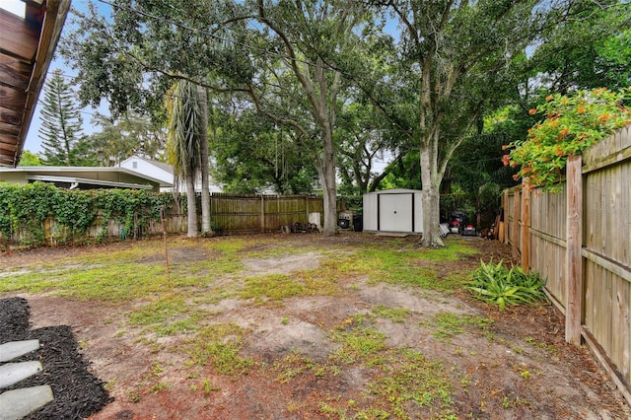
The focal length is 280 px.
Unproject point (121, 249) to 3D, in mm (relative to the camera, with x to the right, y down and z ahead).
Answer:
(-5204, 1073, 7574)

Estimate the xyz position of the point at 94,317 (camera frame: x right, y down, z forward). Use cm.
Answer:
(-250, 122, 318)

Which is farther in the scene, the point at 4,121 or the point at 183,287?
the point at 183,287

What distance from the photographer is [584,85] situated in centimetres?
926

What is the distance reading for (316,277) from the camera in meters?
4.81

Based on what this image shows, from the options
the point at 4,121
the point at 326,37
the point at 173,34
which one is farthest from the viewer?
the point at 326,37

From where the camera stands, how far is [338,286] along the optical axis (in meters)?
4.30

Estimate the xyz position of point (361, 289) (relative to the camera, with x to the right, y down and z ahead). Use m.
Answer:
(0.67, 1.16, 4.13)

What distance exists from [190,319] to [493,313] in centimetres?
340

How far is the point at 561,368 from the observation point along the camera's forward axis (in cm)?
213

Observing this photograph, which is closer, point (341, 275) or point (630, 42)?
point (341, 275)

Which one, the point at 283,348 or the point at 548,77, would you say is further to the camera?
the point at 548,77

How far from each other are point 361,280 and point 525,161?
2.74 m

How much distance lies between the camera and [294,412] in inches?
67.3

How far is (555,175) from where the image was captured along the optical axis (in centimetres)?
284

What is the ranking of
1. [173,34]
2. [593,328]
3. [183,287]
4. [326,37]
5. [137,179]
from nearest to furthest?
[593,328] → [183,287] → [173,34] → [326,37] → [137,179]

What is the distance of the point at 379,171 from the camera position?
17.5 m

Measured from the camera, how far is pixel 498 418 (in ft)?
5.37

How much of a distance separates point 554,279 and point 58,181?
13271 millimetres

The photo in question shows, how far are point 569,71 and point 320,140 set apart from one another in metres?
8.90

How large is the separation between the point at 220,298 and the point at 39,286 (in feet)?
9.89

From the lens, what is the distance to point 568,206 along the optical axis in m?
2.49

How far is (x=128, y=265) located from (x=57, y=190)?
407cm
